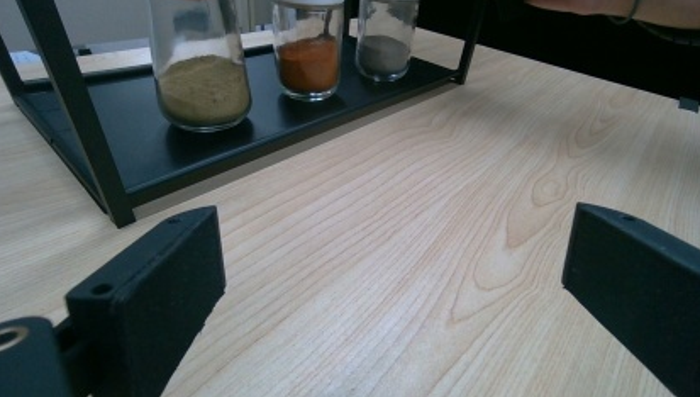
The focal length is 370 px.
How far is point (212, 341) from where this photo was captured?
0.529 ft

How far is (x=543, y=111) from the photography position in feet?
1.35

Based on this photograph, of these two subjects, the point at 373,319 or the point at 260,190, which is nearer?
the point at 373,319

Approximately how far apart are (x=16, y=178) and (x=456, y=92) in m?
0.41

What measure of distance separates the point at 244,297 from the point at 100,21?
4.875ft

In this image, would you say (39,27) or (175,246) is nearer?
(175,246)

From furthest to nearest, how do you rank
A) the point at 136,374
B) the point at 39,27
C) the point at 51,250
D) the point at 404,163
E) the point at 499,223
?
1. the point at 404,163
2. the point at 499,223
3. the point at 51,250
4. the point at 39,27
5. the point at 136,374

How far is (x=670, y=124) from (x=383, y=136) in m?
0.34

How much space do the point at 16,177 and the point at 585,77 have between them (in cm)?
65.6

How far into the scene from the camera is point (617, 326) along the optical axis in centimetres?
8.0

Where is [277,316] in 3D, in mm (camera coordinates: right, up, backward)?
(-34, -55, -174)

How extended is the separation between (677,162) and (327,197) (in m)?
0.34

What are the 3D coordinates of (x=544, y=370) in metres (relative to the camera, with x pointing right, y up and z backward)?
(0.087, -0.077, -0.162)

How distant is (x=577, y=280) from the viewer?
0.298 ft

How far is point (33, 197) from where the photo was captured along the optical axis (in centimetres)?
22.8

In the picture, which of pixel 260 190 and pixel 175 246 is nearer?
pixel 175 246

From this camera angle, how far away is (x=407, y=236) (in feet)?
0.74

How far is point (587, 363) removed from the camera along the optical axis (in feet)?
0.55

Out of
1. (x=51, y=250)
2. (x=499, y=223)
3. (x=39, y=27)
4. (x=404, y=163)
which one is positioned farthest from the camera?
(x=404, y=163)

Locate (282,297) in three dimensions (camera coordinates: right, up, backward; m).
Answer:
(-0.034, -0.049, -0.183)

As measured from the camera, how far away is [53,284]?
179 millimetres

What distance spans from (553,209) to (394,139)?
13.8cm

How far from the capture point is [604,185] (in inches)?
11.58
